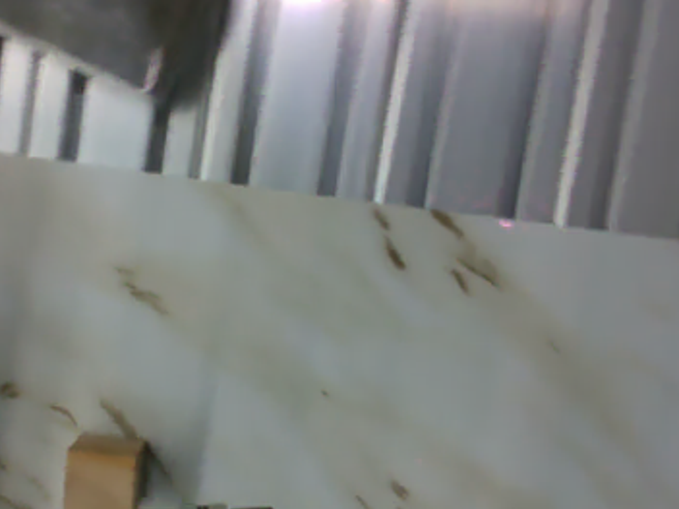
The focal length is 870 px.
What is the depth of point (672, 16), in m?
0.384
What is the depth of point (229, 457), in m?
0.402
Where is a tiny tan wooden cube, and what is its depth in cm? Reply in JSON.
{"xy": [103, 494], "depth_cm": 37.5}
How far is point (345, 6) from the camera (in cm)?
39.1
